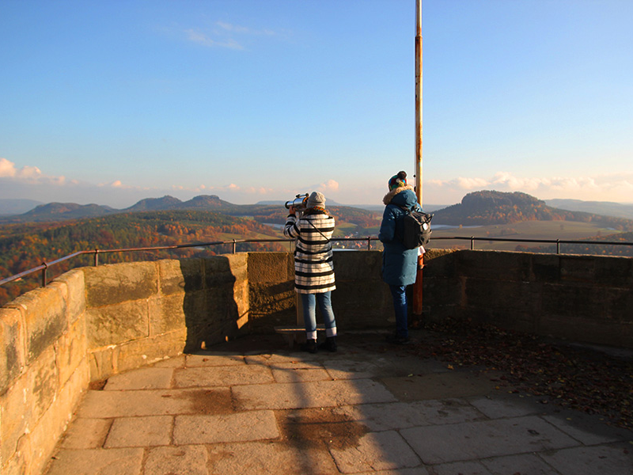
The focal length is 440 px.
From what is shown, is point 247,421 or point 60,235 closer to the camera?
point 247,421

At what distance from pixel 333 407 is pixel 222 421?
0.85 metres

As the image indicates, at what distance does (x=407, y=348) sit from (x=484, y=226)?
106 ft

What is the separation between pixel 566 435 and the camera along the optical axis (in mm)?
3048

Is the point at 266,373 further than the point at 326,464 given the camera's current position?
Yes

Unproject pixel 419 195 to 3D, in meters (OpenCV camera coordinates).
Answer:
(1.33, -0.54, 5.66)

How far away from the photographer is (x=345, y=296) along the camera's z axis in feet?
19.2

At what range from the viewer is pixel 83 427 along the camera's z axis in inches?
122

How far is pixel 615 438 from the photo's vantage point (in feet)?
9.88

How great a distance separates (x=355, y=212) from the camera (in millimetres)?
26683

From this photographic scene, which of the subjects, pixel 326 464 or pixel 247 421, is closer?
pixel 326 464

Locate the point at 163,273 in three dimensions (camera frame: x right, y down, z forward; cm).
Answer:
(-155, 37, 453)

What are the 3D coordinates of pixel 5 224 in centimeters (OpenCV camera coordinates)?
(-4509, -188, 6523)

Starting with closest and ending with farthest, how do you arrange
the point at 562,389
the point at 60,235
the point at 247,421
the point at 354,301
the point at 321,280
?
the point at 247,421 → the point at 562,389 → the point at 321,280 → the point at 354,301 → the point at 60,235

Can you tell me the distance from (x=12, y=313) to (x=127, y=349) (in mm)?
2060

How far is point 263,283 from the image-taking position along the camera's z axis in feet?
18.6

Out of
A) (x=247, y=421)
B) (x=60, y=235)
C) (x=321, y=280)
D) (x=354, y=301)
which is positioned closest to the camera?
(x=247, y=421)

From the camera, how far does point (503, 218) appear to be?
126 feet

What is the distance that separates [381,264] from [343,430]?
2938 mm

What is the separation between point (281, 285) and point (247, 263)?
52 cm

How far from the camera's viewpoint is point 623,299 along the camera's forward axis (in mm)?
4963

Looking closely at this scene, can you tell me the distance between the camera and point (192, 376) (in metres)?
4.10

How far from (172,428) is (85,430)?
584 mm
